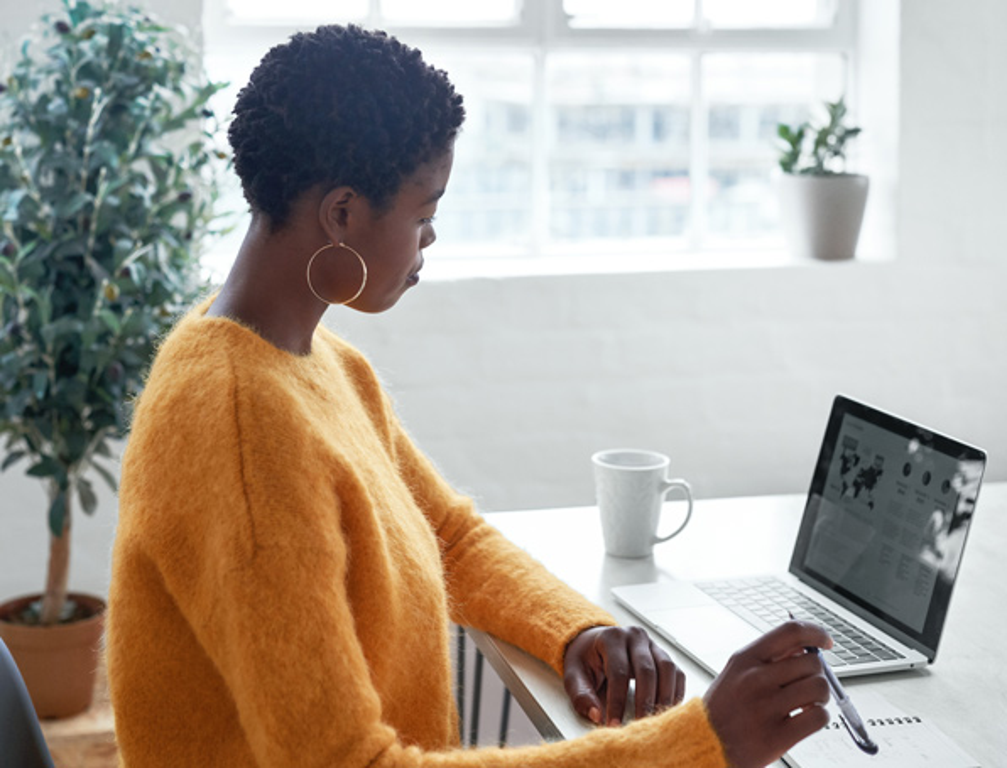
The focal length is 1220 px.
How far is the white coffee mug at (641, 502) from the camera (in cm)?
153.5
